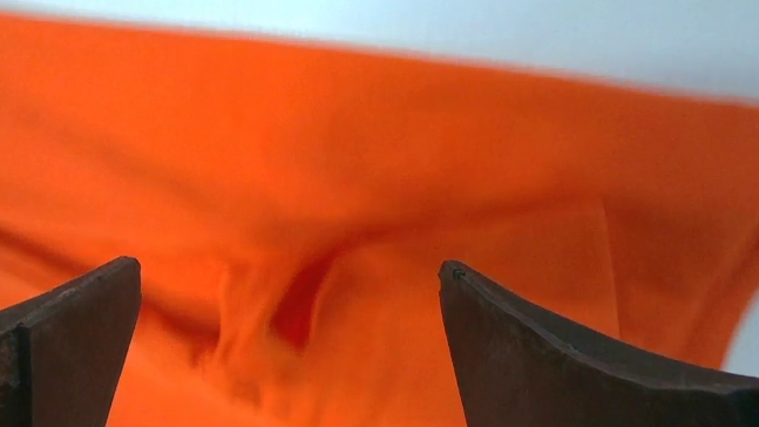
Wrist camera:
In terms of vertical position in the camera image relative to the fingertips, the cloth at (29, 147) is further up.
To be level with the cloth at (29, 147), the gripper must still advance 95 millimeters.
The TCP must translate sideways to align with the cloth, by 127 millimeters left.
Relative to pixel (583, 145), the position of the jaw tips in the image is lower.
